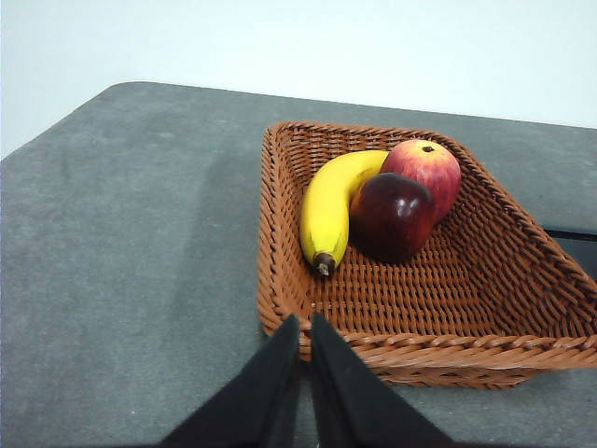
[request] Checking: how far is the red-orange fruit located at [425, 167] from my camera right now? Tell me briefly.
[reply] Measured from the camera, the red-orange fruit located at [425, 167] is 339 mm away.
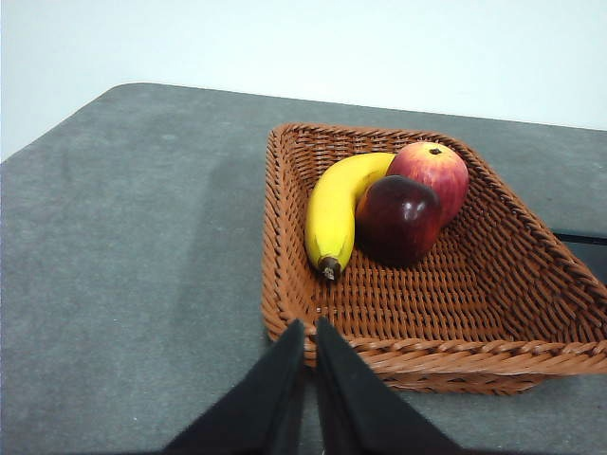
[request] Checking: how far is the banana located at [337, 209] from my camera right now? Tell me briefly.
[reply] Measured from the camera, the banana located at [337, 209] is 314 mm away.
